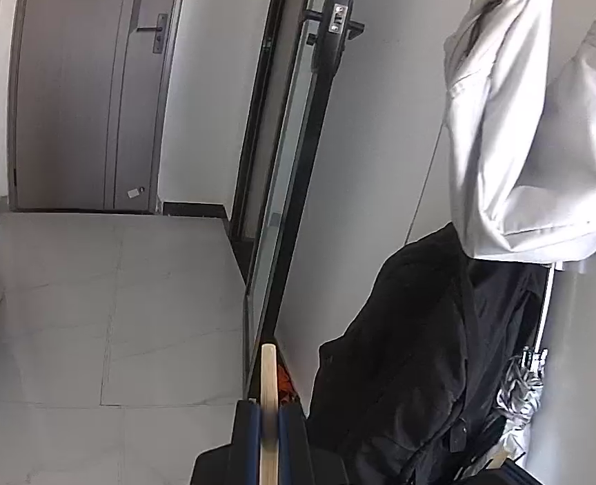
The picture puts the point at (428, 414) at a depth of 15.1 in.
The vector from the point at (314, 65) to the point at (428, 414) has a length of 24.9 in.
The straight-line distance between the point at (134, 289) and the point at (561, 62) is 60.8 in.
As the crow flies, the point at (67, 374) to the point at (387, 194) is 38.8 in.
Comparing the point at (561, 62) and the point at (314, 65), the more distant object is the point at (314, 65).
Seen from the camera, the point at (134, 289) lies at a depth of 61.2 in.
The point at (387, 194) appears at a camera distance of 30.6 in.
